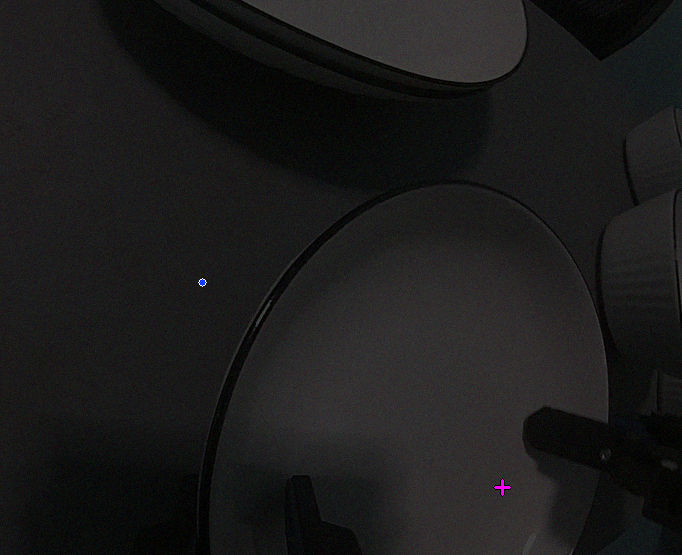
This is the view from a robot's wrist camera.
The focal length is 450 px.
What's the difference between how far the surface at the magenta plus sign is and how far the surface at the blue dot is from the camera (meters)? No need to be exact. 0.04 m.
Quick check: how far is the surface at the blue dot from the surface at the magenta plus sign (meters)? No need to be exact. 0.14 m.
